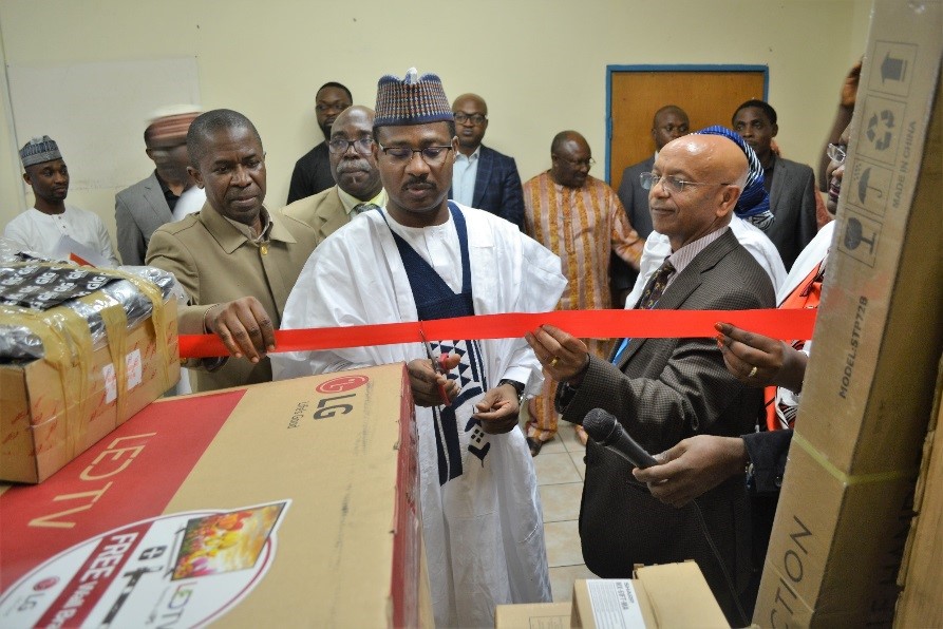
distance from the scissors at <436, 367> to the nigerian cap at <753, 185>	3 feet.
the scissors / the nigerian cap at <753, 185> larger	The nigerian cap.
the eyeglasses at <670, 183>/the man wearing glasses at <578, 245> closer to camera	The eyeglasses.
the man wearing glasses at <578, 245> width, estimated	2 feet.
